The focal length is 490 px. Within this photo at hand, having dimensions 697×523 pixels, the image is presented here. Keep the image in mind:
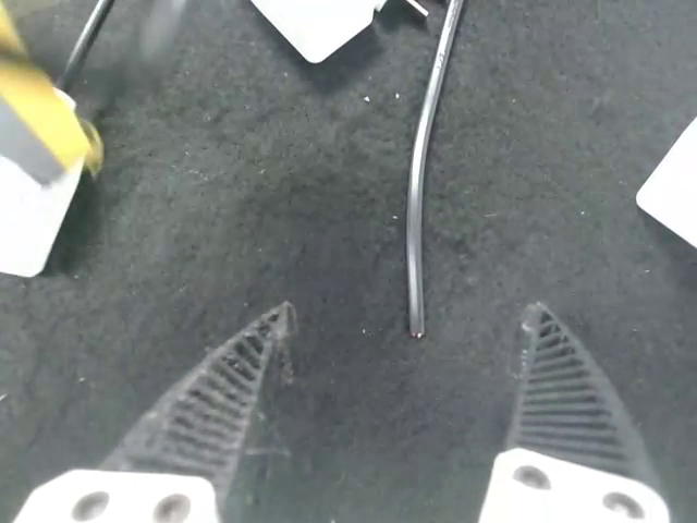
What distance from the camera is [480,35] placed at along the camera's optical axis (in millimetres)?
174

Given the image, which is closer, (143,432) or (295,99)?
(143,432)

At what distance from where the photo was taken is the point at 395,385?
0.154 m

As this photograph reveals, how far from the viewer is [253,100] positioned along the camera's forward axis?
6.64 inches

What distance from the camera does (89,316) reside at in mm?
156

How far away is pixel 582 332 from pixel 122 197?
0.154 m

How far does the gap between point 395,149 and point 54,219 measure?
111mm

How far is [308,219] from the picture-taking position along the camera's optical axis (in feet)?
0.532

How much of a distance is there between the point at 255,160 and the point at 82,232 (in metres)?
0.060

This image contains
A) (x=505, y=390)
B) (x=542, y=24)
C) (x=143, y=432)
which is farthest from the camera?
(x=542, y=24)

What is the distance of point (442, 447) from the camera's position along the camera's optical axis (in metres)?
0.151

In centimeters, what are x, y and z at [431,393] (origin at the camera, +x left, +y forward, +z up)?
(-2.8, 15.4, -4.3)

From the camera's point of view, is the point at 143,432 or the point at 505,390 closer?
the point at 143,432

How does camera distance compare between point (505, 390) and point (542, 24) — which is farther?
point (542, 24)

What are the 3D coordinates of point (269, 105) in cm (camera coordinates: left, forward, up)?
(2.5, 16.8, 5.1)

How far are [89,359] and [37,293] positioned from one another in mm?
27

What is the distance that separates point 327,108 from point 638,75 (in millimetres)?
109

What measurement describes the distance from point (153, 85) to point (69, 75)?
0.094 ft

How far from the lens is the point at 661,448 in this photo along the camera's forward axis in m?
0.152

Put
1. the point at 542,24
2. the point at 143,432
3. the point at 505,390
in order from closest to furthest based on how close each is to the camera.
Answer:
1. the point at 143,432
2. the point at 505,390
3. the point at 542,24

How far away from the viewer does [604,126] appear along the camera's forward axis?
169 mm

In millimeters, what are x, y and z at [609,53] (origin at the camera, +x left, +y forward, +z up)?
(-94, 174, 70)

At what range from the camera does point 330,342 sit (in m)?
0.156
